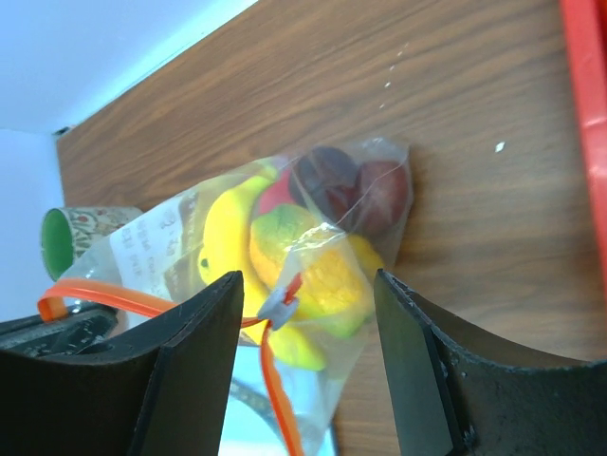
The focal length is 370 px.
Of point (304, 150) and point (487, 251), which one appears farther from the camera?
point (304, 150)

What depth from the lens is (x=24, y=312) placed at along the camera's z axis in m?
0.662

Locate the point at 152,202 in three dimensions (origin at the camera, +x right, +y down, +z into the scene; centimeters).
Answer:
(-23.1, -4.5, 54.0)

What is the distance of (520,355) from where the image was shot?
0.066 meters

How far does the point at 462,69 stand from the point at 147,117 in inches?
16.97

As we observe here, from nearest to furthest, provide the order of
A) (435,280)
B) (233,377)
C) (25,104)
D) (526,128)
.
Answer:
1. (526,128)
2. (435,280)
3. (233,377)
4. (25,104)

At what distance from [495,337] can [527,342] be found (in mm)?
240

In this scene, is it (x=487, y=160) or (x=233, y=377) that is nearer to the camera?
(x=487, y=160)

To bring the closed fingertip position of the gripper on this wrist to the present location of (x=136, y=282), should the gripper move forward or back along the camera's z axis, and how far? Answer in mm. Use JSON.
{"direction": "forward", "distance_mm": 55}

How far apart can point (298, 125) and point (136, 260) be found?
0.233 meters

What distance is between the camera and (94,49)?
487 millimetres

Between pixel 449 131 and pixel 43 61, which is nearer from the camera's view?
pixel 449 131

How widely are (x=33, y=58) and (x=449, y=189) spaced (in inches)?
21.63

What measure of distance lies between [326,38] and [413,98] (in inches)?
4.40

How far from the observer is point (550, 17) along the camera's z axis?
0.257 metres

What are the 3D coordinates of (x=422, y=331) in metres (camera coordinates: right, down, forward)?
(0.026, 0.022, 0.086)

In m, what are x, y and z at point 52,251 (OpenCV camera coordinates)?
(-0.359, 0.024, 0.512)

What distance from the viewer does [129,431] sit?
0.062 metres

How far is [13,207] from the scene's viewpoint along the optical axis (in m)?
0.676

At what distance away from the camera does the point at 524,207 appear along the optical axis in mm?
275

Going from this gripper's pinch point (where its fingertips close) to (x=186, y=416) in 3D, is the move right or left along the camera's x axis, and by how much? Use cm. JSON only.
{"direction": "left", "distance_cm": 2.7}

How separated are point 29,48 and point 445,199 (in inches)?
20.99

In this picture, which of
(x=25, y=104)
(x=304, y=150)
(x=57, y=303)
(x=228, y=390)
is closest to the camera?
(x=228, y=390)

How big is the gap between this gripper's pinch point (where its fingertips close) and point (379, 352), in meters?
0.232

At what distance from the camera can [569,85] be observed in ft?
0.833

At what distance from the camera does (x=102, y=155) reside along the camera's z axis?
61.2 cm

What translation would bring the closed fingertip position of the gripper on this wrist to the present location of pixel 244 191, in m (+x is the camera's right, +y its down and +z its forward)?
(-0.046, -0.048, 0.113)
